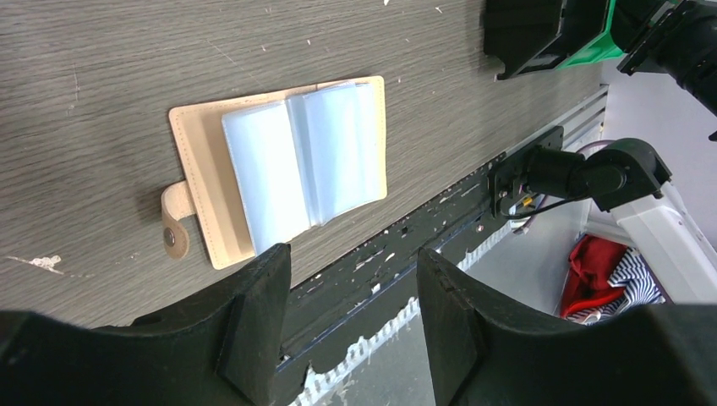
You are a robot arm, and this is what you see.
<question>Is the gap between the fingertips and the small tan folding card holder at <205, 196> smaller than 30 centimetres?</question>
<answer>Yes.</answer>
